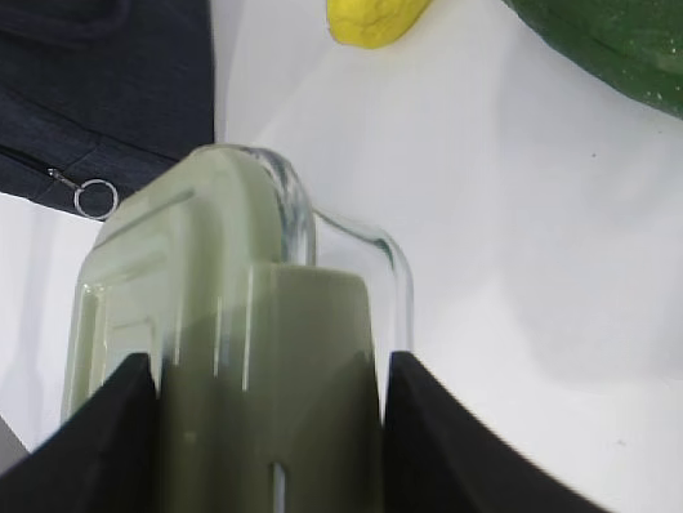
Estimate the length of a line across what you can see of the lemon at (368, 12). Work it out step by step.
Physical span ~ 5.1 cm
Endpoints: (327, 12), (422, 12)
Apparent span = 422 - 327 = 95 px
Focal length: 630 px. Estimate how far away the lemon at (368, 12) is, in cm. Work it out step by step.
Depth = focal length * physical span / apparent span = 630 * 5.1 / 95 = 33.8 cm
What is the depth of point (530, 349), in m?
0.271
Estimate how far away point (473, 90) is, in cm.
31.7
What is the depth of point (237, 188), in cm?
11.4
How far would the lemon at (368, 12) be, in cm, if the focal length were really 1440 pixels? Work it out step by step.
Depth = focal length * physical span / apparent span = 1440 * 5.1 / 95 = 77.3 cm
